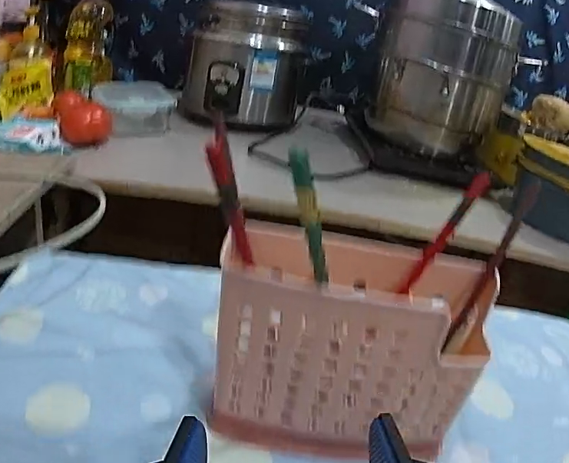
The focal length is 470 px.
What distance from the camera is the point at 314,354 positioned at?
0.912ft

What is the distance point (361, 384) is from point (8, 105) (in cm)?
77.1

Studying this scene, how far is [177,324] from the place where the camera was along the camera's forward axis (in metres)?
0.42

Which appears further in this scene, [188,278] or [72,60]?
[72,60]

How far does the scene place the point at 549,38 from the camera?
3.241 feet

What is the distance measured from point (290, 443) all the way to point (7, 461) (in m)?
0.21

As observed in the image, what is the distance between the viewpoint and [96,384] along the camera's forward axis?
0.34 meters

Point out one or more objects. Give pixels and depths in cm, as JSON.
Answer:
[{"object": "rice cooker", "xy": [251, 61], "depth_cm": 84.3}, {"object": "cloth-covered table", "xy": [71, 388], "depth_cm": 33.2}, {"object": "steel steamer pot", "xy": [447, 73], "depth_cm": 75.7}, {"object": "pink slotted utensil holder", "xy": [339, 358], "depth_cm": 27.7}, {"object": "counter", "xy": [147, 165], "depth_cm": 68.9}]

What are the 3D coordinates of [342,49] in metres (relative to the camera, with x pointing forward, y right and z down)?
(1.119, 0.143, -0.458)

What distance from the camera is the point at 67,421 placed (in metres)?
0.30

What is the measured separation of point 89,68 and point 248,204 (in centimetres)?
51.7

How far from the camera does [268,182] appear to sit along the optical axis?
2.290ft

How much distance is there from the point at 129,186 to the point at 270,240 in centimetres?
38.3

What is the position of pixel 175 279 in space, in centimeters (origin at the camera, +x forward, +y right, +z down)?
(49.2, -11.6, 4.9)

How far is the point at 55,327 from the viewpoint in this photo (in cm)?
39.1

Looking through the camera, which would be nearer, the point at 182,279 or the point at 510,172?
the point at 182,279

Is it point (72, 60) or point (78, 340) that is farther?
point (72, 60)

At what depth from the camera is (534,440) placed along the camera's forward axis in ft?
1.14
